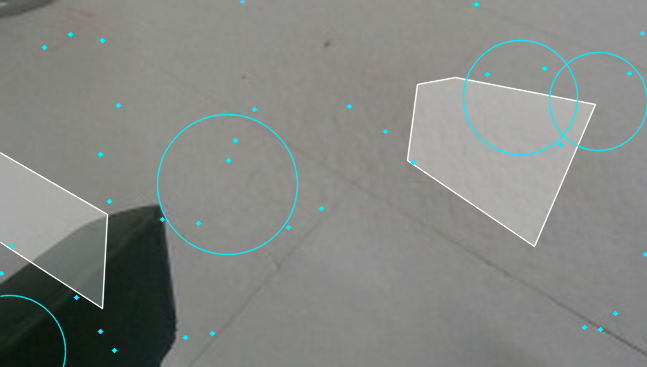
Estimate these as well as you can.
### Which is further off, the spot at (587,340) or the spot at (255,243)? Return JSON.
{"result": "spot at (255,243)"}

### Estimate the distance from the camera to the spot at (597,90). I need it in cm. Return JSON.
{"result_cm": 18.4}

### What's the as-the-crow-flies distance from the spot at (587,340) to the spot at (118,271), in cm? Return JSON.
{"result_cm": 11.8}

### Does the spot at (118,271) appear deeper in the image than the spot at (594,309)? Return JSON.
{"result": false}

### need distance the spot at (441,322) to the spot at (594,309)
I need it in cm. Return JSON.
{"result_cm": 4.2}

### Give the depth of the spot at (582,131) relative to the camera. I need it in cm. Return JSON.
{"result_cm": 17.6}

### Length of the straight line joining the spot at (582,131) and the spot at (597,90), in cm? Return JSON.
{"result_cm": 2.0}

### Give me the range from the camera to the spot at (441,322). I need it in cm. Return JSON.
{"result_cm": 14.9}

